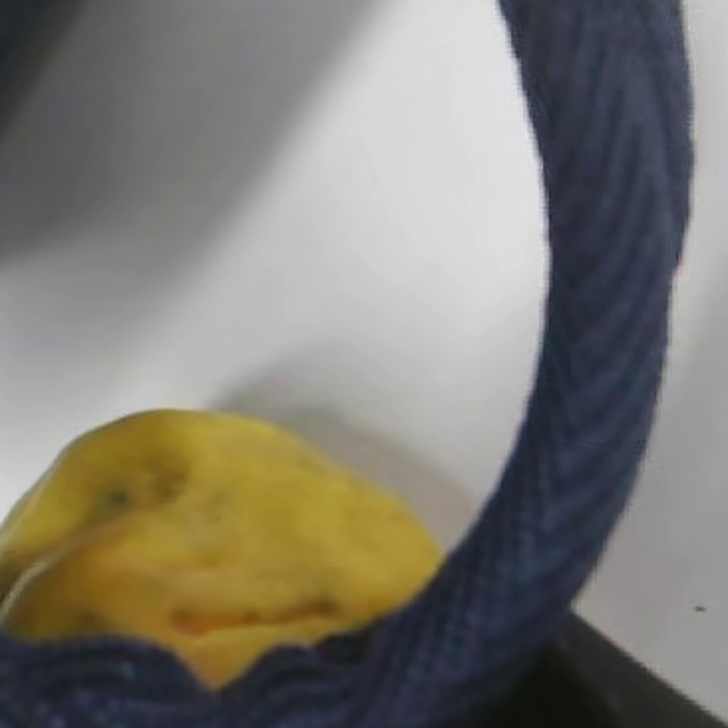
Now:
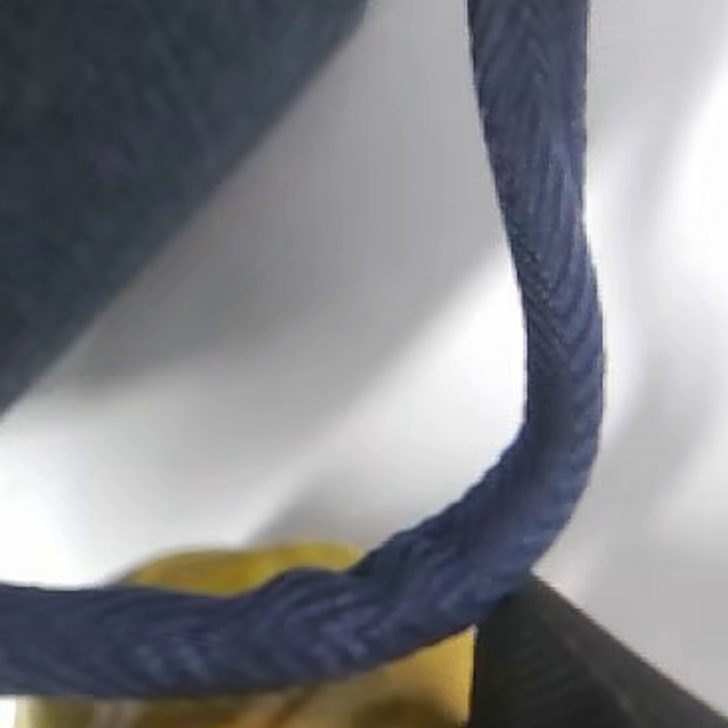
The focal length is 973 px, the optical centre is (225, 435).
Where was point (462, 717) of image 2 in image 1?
moved
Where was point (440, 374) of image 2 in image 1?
[312, 177]
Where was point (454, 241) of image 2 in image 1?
[305, 49]
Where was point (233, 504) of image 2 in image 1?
[136, 346]
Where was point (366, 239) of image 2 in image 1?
[222, 66]
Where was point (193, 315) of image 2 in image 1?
[67, 176]
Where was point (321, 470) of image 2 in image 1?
[214, 294]
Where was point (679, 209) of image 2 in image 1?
out of view
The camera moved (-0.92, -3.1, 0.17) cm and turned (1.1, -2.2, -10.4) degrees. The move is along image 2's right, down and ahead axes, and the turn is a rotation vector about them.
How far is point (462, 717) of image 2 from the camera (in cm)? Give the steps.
In image 1: it moved, so can't triangulate
Depth ≈ 11.9 cm
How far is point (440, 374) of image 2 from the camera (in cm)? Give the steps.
In image 1: (312, 177)
Lens distortion: small
With the camera's turn undone = (312, 177) rotated by (-1.1, 2.2, 10.4) degrees = (393, 219)
Shift in y = 219 - 374 = -155 px
Pixels from centre = 219 - 435 = -216 px
Depth = (focal length * move down - pixels from centre * move ahead) / shift = (973 * (-3.1) - (-216) * 0.17) / (-155) = (-3016.3 - (-36.72)) / (-155) = -2979.58 / (-155) = 19.2 cm
